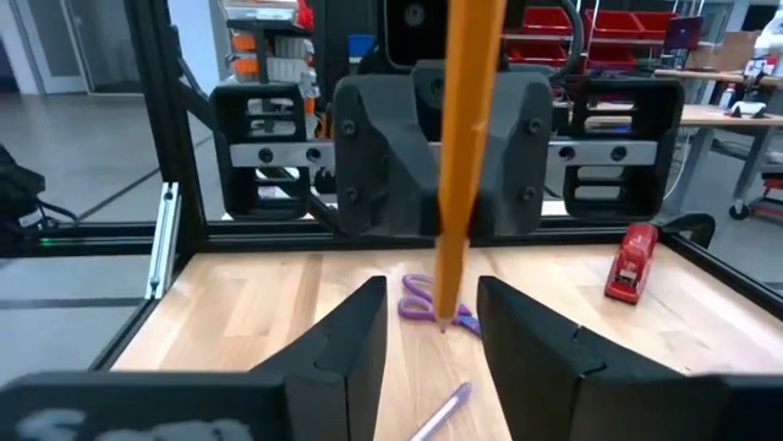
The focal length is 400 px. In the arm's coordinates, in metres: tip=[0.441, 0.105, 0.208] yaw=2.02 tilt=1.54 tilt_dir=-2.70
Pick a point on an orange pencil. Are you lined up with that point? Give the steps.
Orange pencil: pixel (471, 118)
Going straight down, the gripper lands at: (432, 289)
Offset right in the image ≈ 0.003 m
Offset up in the image ≈ -0.021 m (measured parallel to the ground, though from here the point appears above the landing spot)
Image right, in the arm's axes = (cos(yaw), sin(yaw)) = (cos(2.02), sin(2.02)) = (-0.434, 0.901)
Image up, in the arm's axes = (-sin(yaw), cos(yaw)) = (-0.901, -0.434)
Move = offset right × image right + offset up × image up = 0.003 × (-0.434, 0.901) + (-0.021) × (-0.901, -0.434) = (0.018, 0.012) m
Goal = tip + move = (0.441, 0.105) + (0.018, 0.012) = (0.459, 0.117) m
Length of the move = √(0.018² + 0.012²) = 0.022 m
Lined up (within 0.02 m)? 0.022 ≥ 0.02, so no
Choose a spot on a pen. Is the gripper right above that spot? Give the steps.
Pen: pixel (458, 398)
Going straight down, the gripper lands at: (432, 289)
Offset right in the image ≈ 0.046 m
Offset up in the image ≈ 0.160 m (measured parallel to the ground, though from here the point appears below the landing spot)
Image right, in the arm's axes = (cos(yaw), sin(yaw)) = (cos(2.02), sin(2.02)) = (-0.434, 0.901)
Image up, in the arm's axes = (-sin(yaw), cos(yaw)) = (-0.901, -0.434)
Move = offset right × image right + offset up × image up = 0.046 × (-0.434, 0.901) + 0.160 × (-0.901, -0.434) = (-0.164, -0.028) m
Goal = tip + move = (0.441, 0.105) + (-0.164, -0.028) = (0.277, 0.077) m
Length of the move = √((-0.164)² + (-0.028)²) = 0.166 m
Lined up (within 0.02 m)? 0.166 ≥ 0.02, so no
